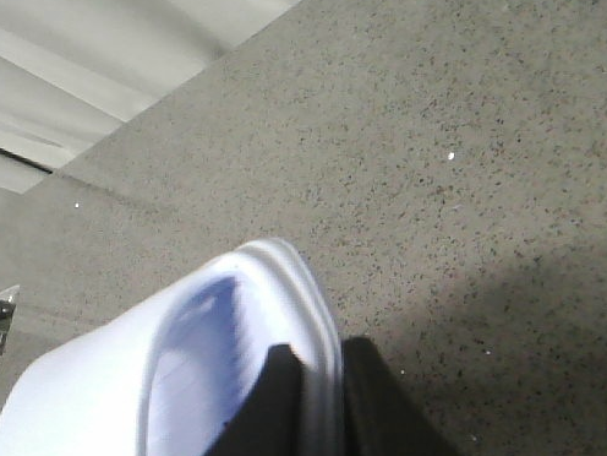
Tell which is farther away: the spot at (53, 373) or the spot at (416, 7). For the spot at (53, 373) versus the spot at (416, 7), the deeper object is the spot at (416, 7).
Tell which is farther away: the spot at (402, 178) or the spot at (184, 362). For the spot at (402, 178) versus the spot at (184, 362), the deeper object is the spot at (402, 178).
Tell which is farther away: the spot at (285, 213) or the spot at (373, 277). For the spot at (285, 213) versus the spot at (373, 277), the deeper object is the spot at (285, 213).
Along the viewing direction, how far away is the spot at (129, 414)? The depth of the spot at (129, 414) is 14.5 centimeters.
